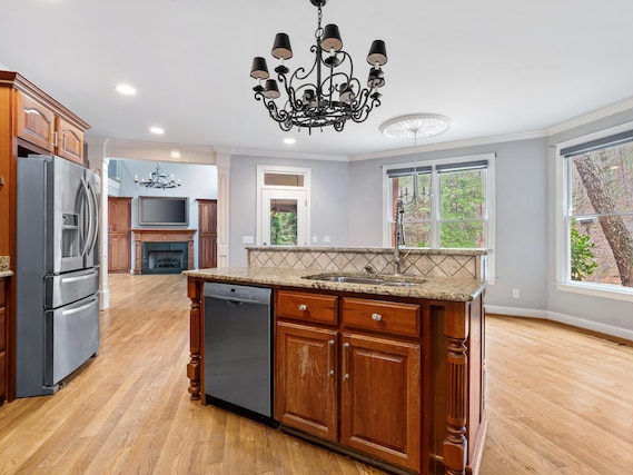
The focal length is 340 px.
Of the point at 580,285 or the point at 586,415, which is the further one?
the point at 580,285

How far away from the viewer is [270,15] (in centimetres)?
223

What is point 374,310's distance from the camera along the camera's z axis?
1592 millimetres

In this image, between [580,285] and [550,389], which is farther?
[580,285]

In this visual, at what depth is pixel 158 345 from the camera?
3.55 metres

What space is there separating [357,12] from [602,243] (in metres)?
3.85

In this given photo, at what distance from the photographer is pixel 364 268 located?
2.21m

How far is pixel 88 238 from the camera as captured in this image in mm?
2889

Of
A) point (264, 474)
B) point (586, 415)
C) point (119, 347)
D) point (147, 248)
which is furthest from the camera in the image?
point (147, 248)

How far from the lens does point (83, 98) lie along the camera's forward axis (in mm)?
3607

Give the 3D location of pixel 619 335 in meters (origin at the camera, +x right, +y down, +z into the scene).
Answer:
(3.36, 1.09, 3.61)

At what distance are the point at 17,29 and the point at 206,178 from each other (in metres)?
8.32

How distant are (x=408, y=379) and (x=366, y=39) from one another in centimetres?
233

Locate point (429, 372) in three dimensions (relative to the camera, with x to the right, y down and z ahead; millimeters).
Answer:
(508, 601, 1487)

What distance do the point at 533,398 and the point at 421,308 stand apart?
1.55 m

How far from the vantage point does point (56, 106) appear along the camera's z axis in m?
2.86

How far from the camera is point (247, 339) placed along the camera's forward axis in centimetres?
203

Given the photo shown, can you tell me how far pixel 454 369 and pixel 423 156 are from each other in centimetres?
451

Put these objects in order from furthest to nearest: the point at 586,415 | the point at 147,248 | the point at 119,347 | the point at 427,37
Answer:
the point at 147,248 > the point at 119,347 > the point at 427,37 > the point at 586,415

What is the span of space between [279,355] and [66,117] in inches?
112

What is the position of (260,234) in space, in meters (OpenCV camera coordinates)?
(-0.93, -0.06, 5.75)

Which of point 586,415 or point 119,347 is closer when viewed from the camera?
point 586,415

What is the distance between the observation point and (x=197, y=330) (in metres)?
2.32
